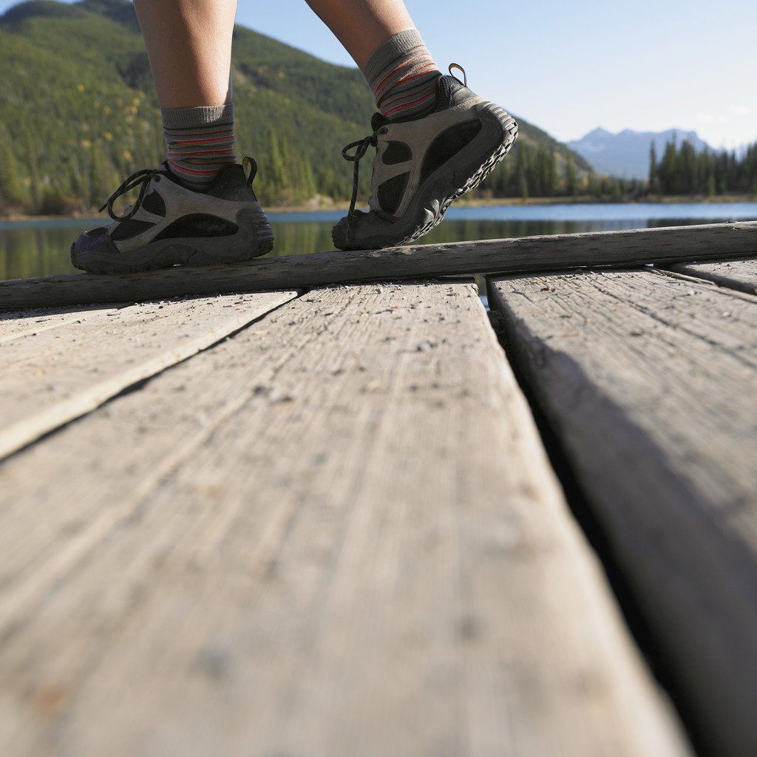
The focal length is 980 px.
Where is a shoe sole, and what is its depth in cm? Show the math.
Pixel: (183, 250)
Endpoints: (74, 265), (273, 236)
Size in the image = sqrt((273 - 74)^2 + (265 - 236)^2) = 201 px
Physical size: about 27.2 cm
Depth = focal length * physical size / size in the image = 980 * 27.2 / 201 = 132.6 cm
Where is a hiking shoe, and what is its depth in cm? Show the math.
Pixel: (179, 224)
Endpoints: (71, 245), (262, 209)
Size in the image = sqrt((262 - 71)^2 + (245 - 209)^2) = 194 px
Physical size: about 26.4 cm
Depth = focal length * physical size / size in the image = 980 * 26.4 / 194 = 133.4 cm
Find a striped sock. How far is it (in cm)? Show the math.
Pixel: (403, 76)
Endpoints: (400, 32), (406, 117)
Size in the image = sqrt((406 - 400)^2 + (117 - 32)^2) = 85 px
Physical size: about 11.4 cm
Depth = focal length * physical size / size in the image = 980 * 11.4 / 85 = 131.4 cm
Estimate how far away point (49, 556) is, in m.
0.638
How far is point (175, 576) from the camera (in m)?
0.626
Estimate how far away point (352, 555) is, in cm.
62.9
